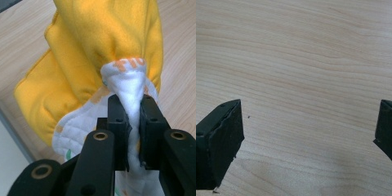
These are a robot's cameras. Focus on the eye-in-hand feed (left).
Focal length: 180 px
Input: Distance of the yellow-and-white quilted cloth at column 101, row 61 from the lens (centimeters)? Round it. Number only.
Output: 10
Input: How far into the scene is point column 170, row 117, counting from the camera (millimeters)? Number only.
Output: 300
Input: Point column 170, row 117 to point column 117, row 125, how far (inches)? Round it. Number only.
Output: 10
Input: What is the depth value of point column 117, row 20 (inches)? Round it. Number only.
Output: 4
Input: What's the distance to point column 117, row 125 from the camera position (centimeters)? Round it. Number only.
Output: 8
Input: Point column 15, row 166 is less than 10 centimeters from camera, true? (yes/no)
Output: No.
